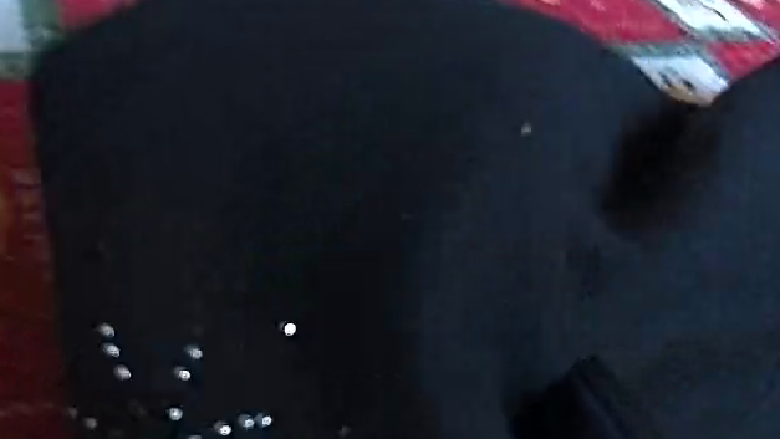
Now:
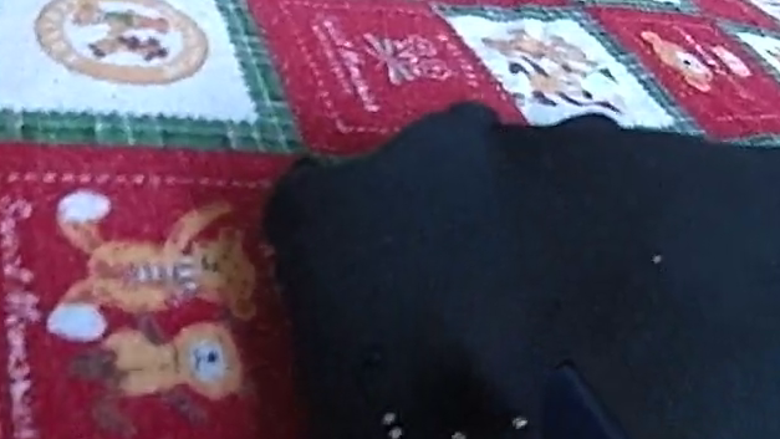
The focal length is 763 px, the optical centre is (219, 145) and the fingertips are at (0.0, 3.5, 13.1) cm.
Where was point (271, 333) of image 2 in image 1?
[21, 266]
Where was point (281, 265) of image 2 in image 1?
[34, 193]
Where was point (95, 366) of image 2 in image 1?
out of view
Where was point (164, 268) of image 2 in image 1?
out of view
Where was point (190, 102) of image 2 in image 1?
out of view
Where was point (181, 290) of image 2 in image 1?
out of view
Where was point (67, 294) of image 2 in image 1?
out of view
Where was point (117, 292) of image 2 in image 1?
out of view
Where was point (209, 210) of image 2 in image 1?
out of view
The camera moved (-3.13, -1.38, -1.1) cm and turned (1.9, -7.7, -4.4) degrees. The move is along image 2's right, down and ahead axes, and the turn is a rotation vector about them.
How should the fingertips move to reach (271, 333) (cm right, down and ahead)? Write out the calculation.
Same point in image 1: (21, 266)
Lens distortion: small
With the camera's turn undone = (21, 266) rotated by (-1.9, 7.7, 4.4) degrees = (117, 277)
Shift in x = 117 − 271 = -154 px
Pixels from centre = 117 − 219 = -102 px
Depth = (focal length × move right − pixels from centre × move ahead) ÷ shift = (763 × (-3.13) − (-102) × (-1.1)) ÷ (-154) = (-2388.19 − 112.2) ÷ (-154) = -2500.39 ÷ (-154) = 16.2 cm
Right of the camera = (x − centre x) × depth ÷ focal length = (271 − 219) × 16.2 ÷ 763 = 1.1 cm
Down from the camera = (y − centre y) × depth ÷ focal length = (333 − 145) × 16.2 ÷ 763 = 4.0 cm
From the fingertips = (right, down, depth) − fingertips = (1.1, 4.0, 16.2) − (0.0, 3.5, 13.1) = (1.1, 0.5, 3.1) cm
Is that point where the fingertips would close? no
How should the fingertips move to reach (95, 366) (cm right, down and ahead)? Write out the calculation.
Same point in image 1: out of view, so can't triangulate
Depth ≈ 13.8 cm
Right of the camera ≈ -2.3 cm
Down from the camera ≈ 4.2 cm
From the fingertips = (right, down, depth) − fingertips = (-2.3, 4.2, 13.8) − (0.0, 3.5, 13.1) = (-2.3, 0.7, 0.7) cm
Is that point where the fingertips would close? maybe
